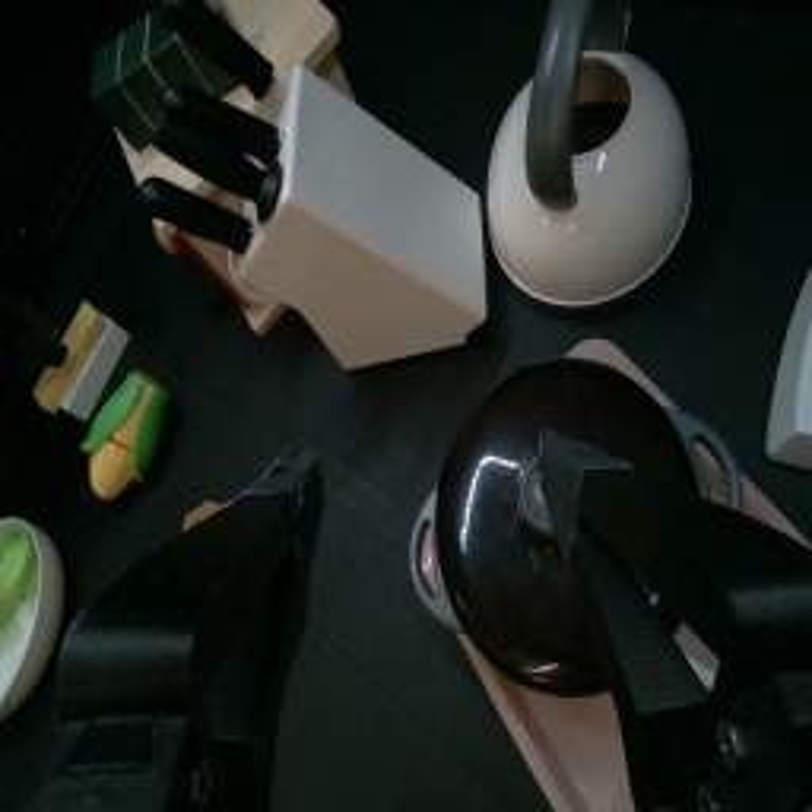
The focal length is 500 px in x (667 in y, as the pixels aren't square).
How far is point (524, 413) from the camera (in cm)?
23.7
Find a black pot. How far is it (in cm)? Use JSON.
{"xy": [477, 563], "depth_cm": 22.5}
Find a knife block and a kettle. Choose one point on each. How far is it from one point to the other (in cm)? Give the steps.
Knife block: at (369, 239), depth ≈ 27.6 cm
Kettle: at (591, 172), depth ≈ 26.7 cm
Offset across the image ≈ 12.3 cm
Depth offset = 27.6 - 26.7 = 0.9 cm
Distance = √(offset across the image² + depth offset²) = √(12.3² + 0.9²) = 12.3 cm
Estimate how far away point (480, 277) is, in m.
0.325
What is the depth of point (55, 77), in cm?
68.8
